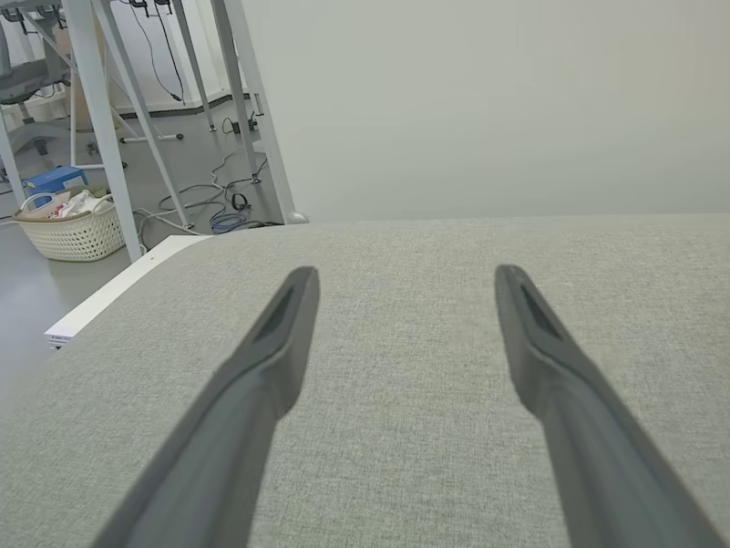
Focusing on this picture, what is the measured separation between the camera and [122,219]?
1126 millimetres

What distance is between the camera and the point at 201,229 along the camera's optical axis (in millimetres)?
1438

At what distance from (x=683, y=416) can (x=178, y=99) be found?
3112 millimetres

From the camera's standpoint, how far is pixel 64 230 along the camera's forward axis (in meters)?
1.273

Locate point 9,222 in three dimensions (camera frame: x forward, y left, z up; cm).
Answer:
(178.6, 141.3, 20.7)

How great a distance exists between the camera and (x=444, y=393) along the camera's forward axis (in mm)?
257

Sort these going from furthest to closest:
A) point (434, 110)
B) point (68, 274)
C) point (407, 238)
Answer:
point (68, 274)
point (434, 110)
point (407, 238)

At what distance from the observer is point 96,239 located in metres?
1.300

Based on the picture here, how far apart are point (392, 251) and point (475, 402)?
187 mm

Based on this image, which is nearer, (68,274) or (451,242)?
(451,242)

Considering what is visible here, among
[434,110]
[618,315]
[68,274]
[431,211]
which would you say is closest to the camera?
[618,315]

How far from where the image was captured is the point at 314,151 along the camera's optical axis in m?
0.722

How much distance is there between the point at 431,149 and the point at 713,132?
36.7 centimetres

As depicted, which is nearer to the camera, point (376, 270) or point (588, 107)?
point (376, 270)

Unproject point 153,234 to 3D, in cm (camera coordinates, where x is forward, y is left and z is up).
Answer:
(145.7, 68.2, 12.8)

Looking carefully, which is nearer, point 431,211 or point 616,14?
point 616,14

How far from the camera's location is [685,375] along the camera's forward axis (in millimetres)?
237

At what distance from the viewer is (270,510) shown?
0.222 meters

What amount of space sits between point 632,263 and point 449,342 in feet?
0.548

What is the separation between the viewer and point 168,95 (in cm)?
278.2

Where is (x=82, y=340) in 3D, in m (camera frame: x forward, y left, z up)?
(0.387, 0.240, -0.056)

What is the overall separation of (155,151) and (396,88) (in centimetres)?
97.0

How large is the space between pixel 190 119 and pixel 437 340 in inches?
114.67
